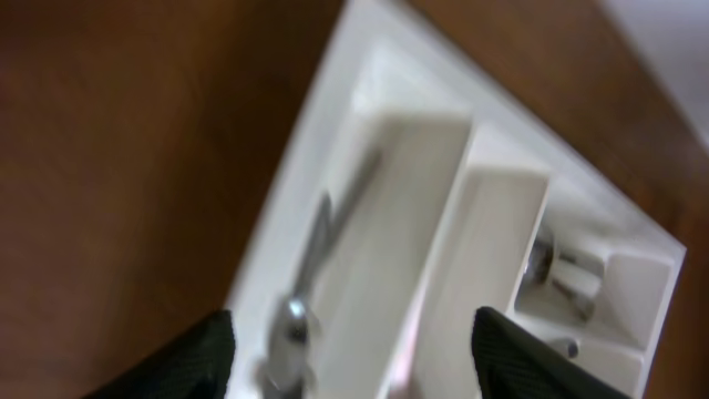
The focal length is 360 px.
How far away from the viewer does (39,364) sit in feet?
0.489

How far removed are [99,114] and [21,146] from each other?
0.095 feet

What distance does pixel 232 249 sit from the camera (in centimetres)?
18.4

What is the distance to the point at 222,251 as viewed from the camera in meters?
0.182

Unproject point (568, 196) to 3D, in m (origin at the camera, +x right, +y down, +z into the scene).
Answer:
(0.156, -0.003, 0.261)

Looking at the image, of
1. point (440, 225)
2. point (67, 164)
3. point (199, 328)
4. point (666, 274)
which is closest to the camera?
point (199, 328)

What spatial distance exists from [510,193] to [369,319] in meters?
0.130

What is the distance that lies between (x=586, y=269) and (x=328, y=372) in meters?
0.288

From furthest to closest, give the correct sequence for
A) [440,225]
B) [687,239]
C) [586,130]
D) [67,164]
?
[687,239], [586,130], [440,225], [67,164]

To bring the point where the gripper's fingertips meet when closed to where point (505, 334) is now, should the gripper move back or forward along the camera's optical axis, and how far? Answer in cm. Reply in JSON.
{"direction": "back", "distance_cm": 1.9}

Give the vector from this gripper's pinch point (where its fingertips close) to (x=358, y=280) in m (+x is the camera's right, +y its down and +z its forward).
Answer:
(0.003, 0.014, 0.121)

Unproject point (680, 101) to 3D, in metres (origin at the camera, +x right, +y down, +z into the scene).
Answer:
(0.394, -0.120, 0.431)

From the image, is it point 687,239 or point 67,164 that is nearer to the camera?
point 67,164

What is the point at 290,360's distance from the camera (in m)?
0.207

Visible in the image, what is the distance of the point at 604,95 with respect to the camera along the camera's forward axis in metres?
0.348

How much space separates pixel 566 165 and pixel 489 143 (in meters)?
0.066

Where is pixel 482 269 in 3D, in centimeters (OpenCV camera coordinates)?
(8.8, 4.8, 24.8)

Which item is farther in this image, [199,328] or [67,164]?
[67,164]

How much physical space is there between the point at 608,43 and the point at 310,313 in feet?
1.214

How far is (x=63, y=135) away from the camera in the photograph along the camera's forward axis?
14.4 centimetres

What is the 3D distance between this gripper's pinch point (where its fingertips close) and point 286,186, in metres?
0.068

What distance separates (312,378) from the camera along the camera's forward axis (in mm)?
216

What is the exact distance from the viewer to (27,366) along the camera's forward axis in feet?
0.483

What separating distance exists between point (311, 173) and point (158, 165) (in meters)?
0.073

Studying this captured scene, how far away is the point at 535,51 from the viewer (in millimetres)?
287

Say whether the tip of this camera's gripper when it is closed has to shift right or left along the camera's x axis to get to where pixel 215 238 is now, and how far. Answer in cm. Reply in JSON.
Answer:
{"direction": "left", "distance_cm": 6.9}

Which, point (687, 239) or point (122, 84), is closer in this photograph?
point (122, 84)
